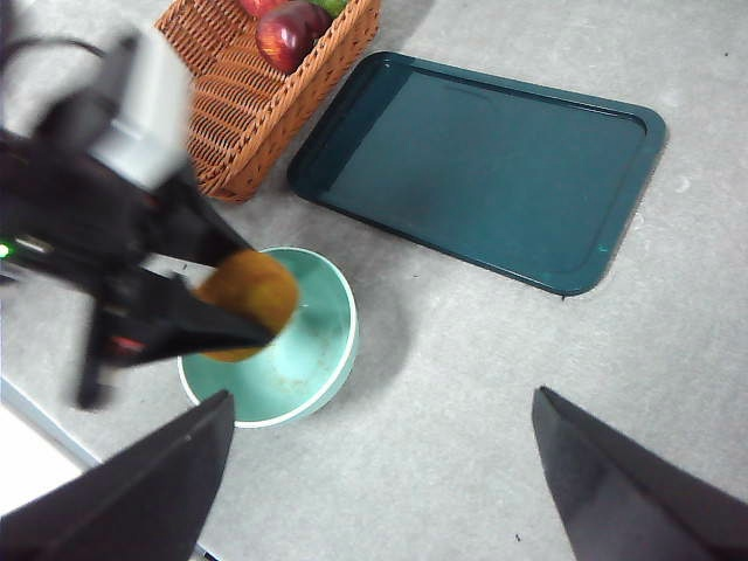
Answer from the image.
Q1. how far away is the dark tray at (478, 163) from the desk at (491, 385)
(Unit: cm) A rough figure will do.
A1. About 18 centimetres, straight-line.

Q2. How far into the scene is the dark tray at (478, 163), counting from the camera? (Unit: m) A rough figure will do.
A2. About 0.41 metres.

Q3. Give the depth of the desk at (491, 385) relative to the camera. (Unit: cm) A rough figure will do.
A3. Somewhere near 34 centimetres.

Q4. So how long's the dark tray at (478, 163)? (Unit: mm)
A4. Best guess, 269 millimetres.

